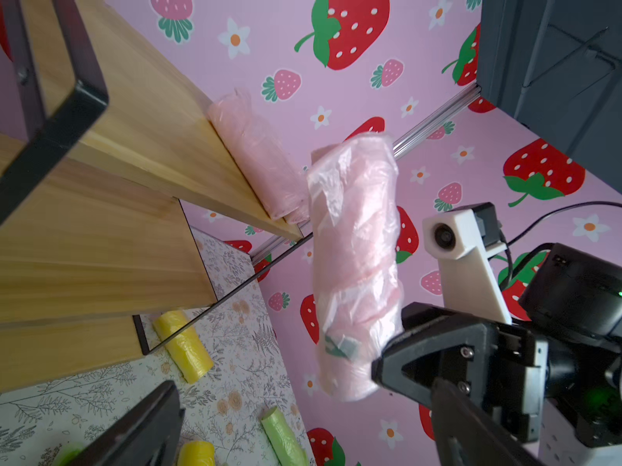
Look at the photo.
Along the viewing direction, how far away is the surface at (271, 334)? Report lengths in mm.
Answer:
about 794 mm
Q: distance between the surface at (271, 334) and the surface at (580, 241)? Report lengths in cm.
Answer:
about 81.5 cm
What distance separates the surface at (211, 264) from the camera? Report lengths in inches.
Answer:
about 29.3 in
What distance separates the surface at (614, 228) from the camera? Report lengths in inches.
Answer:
about 22.9 in
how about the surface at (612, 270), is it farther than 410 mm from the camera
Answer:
no
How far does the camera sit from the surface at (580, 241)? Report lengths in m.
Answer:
about 0.600 m
